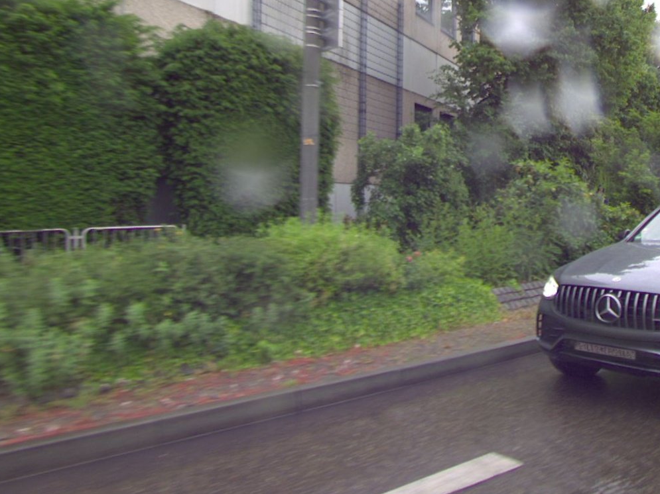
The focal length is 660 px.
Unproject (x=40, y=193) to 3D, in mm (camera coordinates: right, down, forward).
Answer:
(-3637, -683, 8980)

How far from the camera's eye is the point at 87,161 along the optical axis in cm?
922

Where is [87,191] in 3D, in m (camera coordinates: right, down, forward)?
(-3.19, -0.73, 9.28)

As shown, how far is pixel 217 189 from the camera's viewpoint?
402 inches

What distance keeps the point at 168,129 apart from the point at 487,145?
357 inches

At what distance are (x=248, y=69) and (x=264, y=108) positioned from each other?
24.2 inches

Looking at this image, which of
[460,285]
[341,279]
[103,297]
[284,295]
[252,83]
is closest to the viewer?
[103,297]

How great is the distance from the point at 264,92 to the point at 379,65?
29.9ft

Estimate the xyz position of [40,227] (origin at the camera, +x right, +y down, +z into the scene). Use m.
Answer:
(-3.66, -0.27, 9.05)

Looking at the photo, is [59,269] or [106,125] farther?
[106,125]

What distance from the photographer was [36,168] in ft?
29.2

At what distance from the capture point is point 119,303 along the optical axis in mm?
5311

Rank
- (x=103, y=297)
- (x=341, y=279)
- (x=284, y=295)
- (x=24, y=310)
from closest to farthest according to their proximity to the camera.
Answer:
1. (x=24, y=310)
2. (x=103, y=297)
3. (x=284, y=295)
4. (x=341, y=279)

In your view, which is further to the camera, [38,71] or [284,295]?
[38,71]

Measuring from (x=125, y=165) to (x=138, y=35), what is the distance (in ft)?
8.89

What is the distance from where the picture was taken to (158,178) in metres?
11.7

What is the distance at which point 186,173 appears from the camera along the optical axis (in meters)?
10.2

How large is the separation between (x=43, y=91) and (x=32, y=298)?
4.72 metres

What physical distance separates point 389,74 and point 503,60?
3907 millimetres

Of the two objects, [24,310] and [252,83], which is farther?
[252,83]

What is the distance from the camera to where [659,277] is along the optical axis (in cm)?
443

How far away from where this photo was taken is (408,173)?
14850mm

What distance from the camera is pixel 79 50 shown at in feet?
29.7
